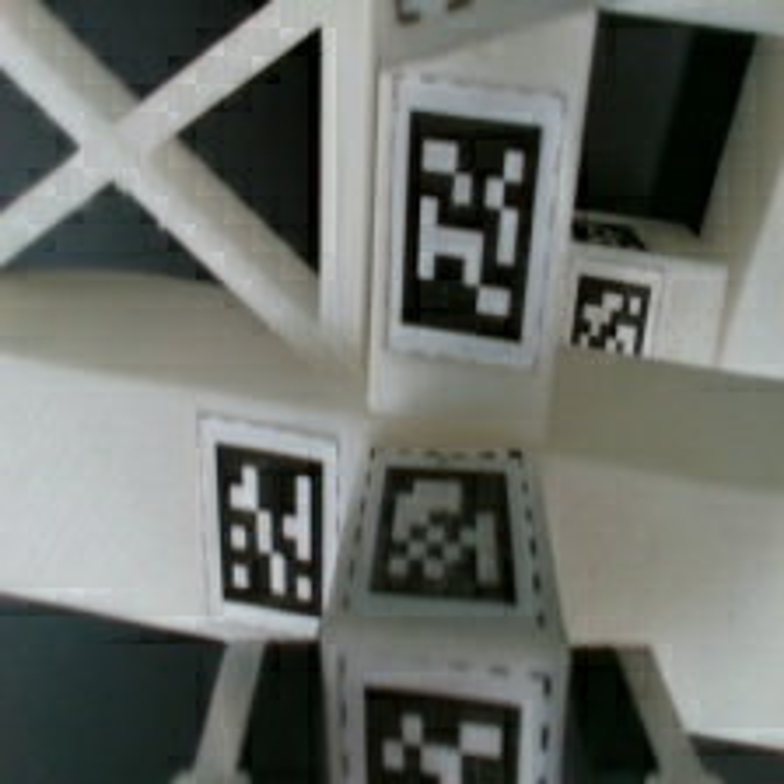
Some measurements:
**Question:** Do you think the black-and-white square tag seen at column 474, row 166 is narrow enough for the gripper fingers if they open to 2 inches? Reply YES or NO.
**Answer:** YES

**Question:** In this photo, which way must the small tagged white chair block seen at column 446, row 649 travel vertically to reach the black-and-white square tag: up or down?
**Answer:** up

